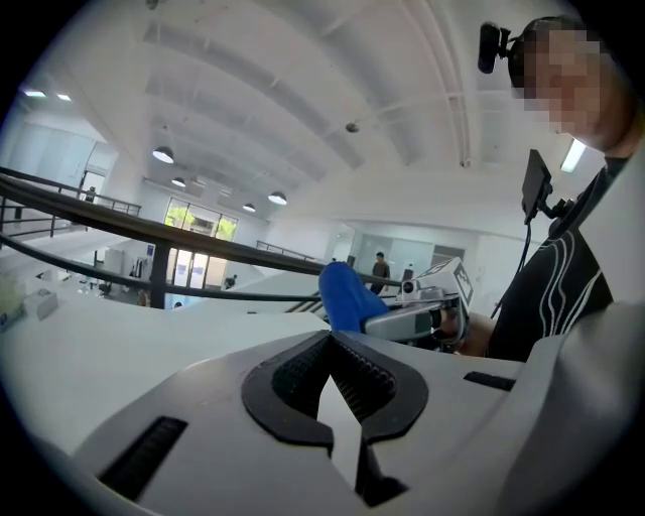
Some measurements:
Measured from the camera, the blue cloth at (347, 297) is 0.14 m away.
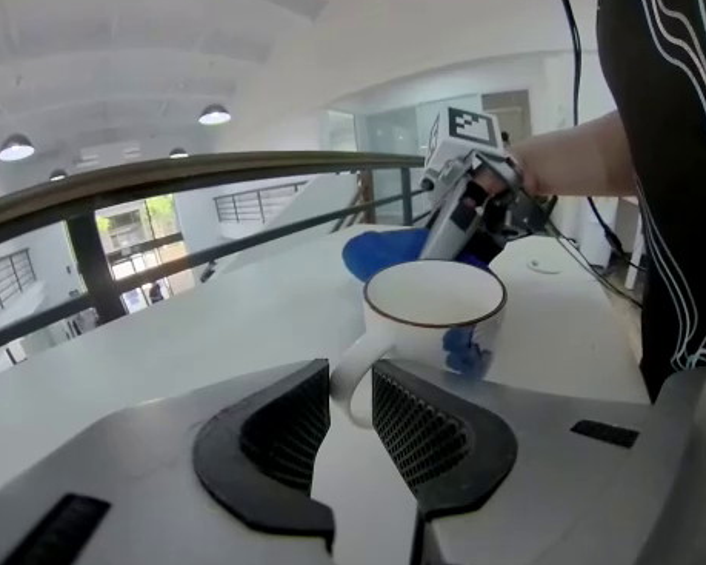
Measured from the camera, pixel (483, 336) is 0.12 m away.
